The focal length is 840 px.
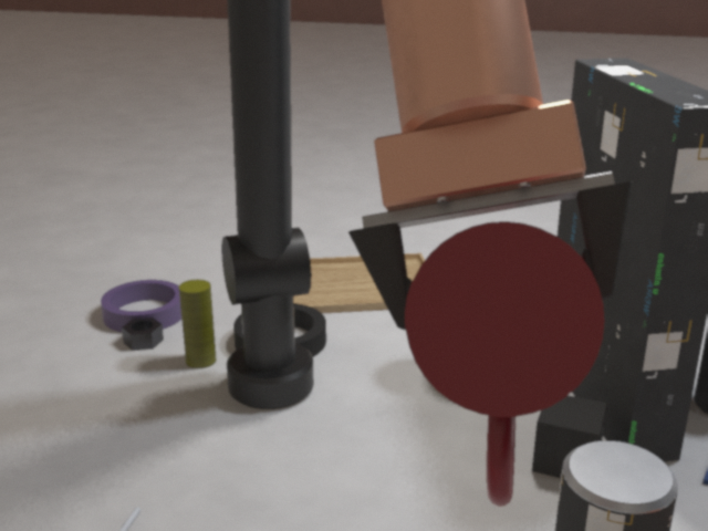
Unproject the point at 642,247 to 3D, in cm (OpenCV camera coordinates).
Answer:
(23.4, -1.5, 68.6)

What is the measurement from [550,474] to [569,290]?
0.467 m

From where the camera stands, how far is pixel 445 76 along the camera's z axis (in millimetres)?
342

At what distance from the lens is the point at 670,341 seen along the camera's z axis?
2.284 ft

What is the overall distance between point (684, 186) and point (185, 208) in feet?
2.885

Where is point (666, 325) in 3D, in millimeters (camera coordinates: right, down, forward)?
(255, 49, 689)

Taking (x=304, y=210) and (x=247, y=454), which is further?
(x=304, y=210)

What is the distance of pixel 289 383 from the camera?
0.815 meters

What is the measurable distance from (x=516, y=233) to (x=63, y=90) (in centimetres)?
205.6

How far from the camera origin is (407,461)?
0.749 meters

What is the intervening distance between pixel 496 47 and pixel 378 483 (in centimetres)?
46.9

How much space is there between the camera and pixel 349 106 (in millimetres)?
1989

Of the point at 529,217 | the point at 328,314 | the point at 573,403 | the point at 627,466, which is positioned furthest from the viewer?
the point at 529,217

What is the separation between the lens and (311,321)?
95.7cm

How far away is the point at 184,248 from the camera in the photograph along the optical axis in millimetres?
1198

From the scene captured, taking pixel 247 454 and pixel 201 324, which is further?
pixel 201 324

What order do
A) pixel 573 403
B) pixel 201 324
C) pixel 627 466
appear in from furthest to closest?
pixel 201 324 → pixel 573 403 → pixel 627 466

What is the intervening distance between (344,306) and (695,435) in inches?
16.28

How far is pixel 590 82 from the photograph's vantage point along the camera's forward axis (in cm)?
76.5

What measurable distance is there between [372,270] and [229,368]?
50.0 centimetres

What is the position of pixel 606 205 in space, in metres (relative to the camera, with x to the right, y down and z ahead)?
(0.103, -0.024, 0.343)

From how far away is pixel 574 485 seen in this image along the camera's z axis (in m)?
0.552
